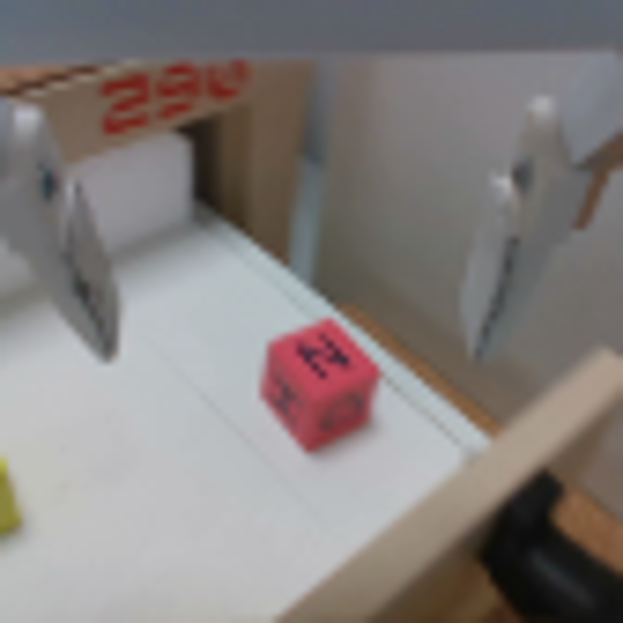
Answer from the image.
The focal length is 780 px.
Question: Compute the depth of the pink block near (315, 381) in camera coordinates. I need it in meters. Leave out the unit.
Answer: 0.306

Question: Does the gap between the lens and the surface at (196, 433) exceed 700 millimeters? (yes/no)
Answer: no

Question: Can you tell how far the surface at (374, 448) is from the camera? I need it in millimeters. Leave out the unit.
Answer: 330

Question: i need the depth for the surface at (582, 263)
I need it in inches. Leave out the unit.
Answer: 15.5

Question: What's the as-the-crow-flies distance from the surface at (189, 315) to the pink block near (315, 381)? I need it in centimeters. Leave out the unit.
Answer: 9.4

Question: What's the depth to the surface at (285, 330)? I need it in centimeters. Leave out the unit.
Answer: 37.4

